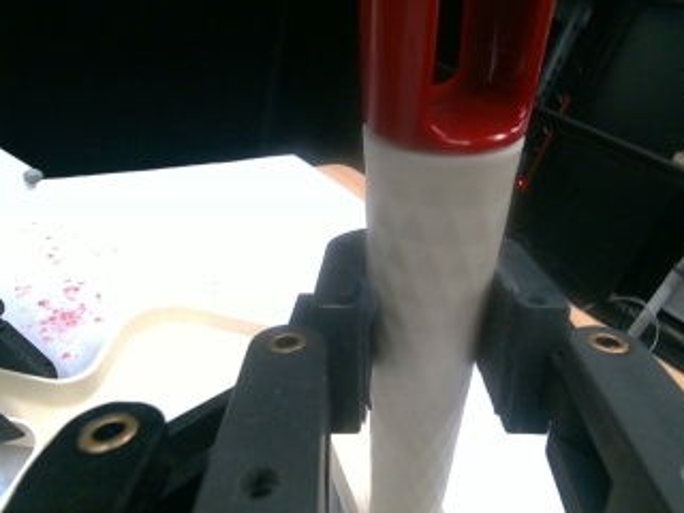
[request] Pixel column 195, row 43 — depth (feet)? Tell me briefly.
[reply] That's 3.7 feet.
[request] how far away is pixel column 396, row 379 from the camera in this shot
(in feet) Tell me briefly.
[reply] Estimated at 0.3 feet.
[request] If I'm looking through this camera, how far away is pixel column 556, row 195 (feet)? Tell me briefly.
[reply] Pixel column 556, row 195 sits about 5.9 feet away.
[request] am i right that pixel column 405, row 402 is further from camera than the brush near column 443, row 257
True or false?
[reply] True.
